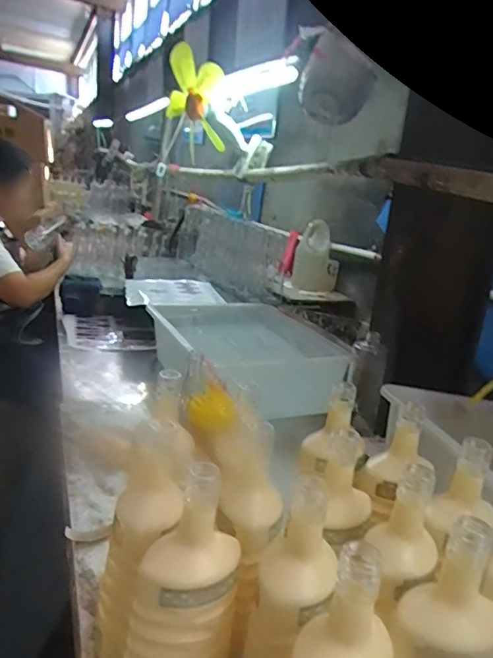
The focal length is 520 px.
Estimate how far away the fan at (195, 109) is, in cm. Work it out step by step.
Endpoints: (190, 47), (191, 162)
Real size ≈ 34.6 cm
Size in the image = √((191 - 190)² + (162 - 47)²) = 115 px
Distance from the camera = focal length · real size / size in the image = 520 · 34.6 / 115 = 156.5 cm
